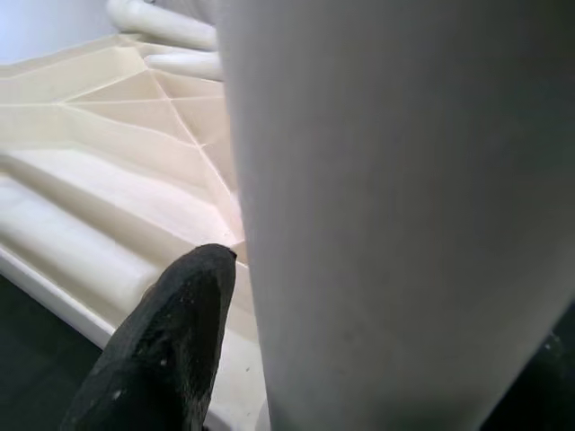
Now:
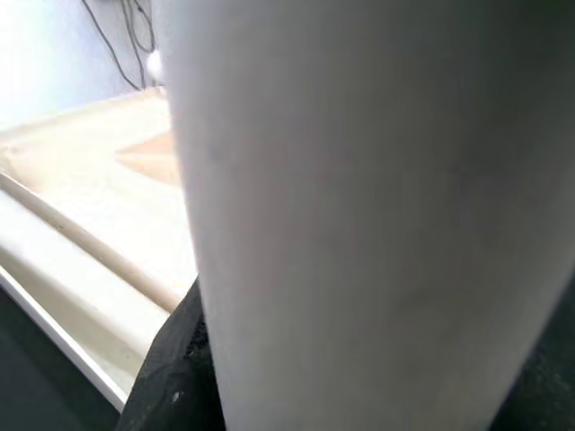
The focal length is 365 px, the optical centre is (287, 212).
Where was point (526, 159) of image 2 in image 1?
out of view
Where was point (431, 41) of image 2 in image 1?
out of view
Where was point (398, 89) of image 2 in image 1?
out of view
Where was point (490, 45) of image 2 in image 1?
out of view
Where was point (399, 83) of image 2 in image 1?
out of view
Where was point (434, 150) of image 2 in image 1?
out of view
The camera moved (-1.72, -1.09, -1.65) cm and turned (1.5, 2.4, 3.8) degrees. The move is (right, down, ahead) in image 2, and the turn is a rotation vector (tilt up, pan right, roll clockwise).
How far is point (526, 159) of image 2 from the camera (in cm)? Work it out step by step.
In image 1: out of view, so can't triangulate
Estimated depth ≈ 4.5 cm
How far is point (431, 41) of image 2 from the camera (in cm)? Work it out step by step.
In image 1: out of view, so can't triangulate
Estimated depth ≈ 3.9 cm
